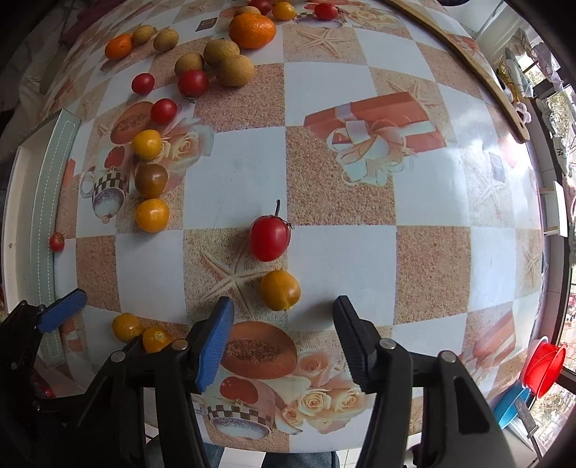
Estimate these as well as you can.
> I want to know how far pixel (216,125) is from the camera. In cm, please.
~12.8 cm
> Camera distance of pixel (179,289) (cm)?
~13.0 cm
> Where along the depth axis is pixel (181,148), counting from the camera (cm)?
~12.9 cm
> Depth of pixel (446,327) from the viewer (cm)?
~11.5 cm
> How far does the camera sit from pixel (210,310) (cm)?
~12.8 cm
